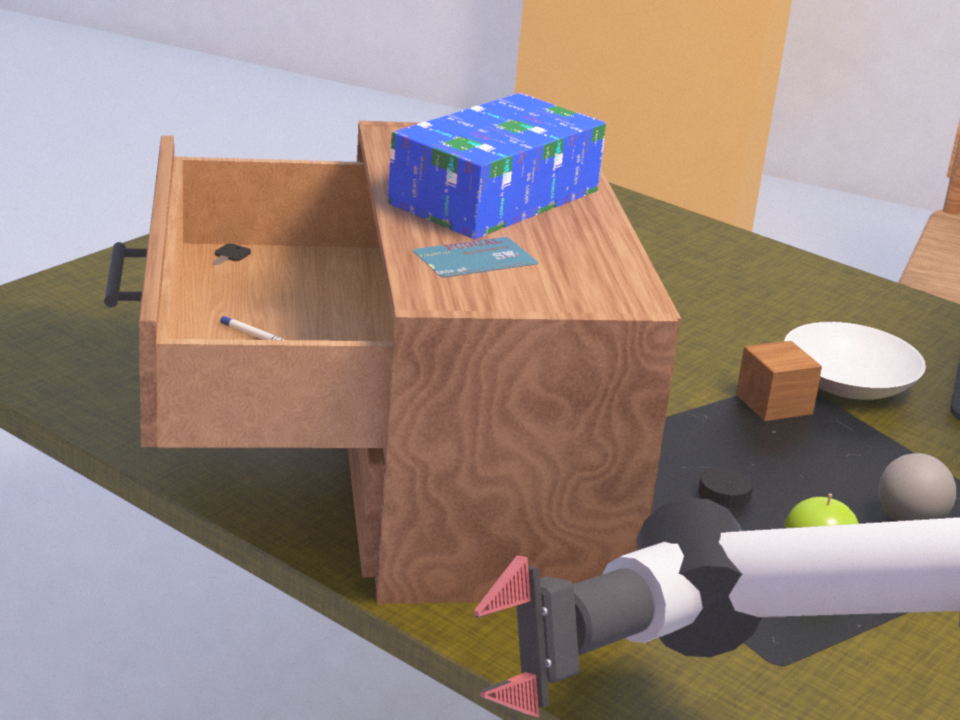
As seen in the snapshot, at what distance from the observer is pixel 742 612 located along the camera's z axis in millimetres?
1109

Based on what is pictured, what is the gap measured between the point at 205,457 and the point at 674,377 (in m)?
0.50

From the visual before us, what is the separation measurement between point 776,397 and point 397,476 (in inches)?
19.91

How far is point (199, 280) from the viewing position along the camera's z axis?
1463 mm

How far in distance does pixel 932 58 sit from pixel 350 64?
154.2cm

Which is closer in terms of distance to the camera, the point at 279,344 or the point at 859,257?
the point at 279,344

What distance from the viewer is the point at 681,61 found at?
3415 mm

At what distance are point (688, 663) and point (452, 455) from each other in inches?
9.61

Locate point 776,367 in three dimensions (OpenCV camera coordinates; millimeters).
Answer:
(289, 7, 1577)

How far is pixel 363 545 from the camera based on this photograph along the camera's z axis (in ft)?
4.20

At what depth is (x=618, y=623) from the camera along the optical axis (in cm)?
105.6

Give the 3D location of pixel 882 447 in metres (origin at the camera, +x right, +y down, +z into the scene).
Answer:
(0.391, 0.085, 1.568)

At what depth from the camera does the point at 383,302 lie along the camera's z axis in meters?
1.45

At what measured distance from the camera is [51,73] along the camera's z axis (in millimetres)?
4302

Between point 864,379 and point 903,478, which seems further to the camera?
point 864,379

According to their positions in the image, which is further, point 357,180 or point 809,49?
point 809,49

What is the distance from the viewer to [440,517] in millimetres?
1250
